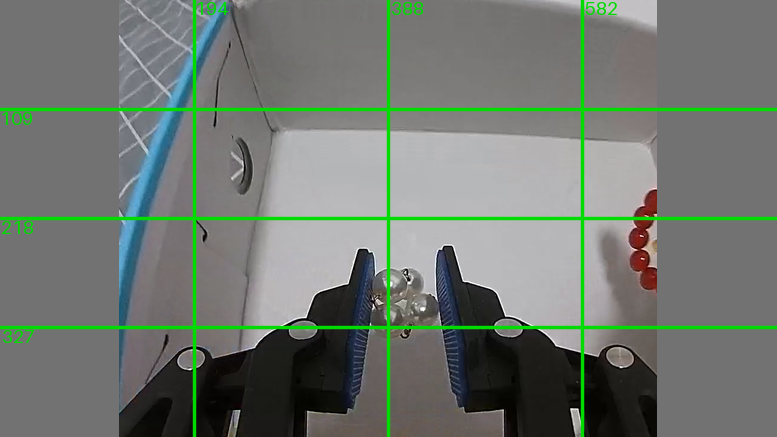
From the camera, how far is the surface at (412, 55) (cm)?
20.0 cm.
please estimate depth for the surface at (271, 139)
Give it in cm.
25.7 cm.
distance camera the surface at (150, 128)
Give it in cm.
27.1 cm.
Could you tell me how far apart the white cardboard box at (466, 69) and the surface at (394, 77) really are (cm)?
4.6 cm.
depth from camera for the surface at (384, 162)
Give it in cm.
25.5 cm.
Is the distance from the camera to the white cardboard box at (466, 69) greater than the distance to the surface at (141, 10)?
No.
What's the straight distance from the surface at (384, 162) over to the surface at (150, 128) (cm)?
21.3 cm.
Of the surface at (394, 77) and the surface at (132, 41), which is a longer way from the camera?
The surface at (132, 41).
